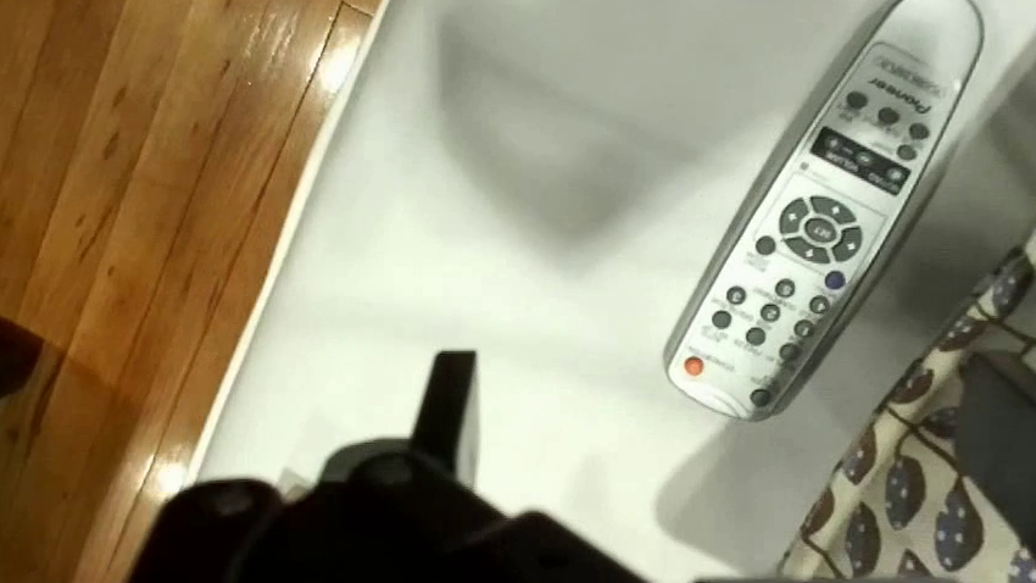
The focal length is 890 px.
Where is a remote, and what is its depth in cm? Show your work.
Location: (851, 172)
Opposite edges: (769, 160), (899, 240)
Size in the image = sqrt((899 - 769)^2 + (240 - 160)^2) = 153 px
Physical size ≈ 5.5 cm
Depth = focal length * physical size / size in the image = 890 * 5.5 / 153 = 32.0 cm
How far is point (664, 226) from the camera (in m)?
0.330
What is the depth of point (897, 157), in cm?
31.0
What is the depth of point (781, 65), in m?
0.315
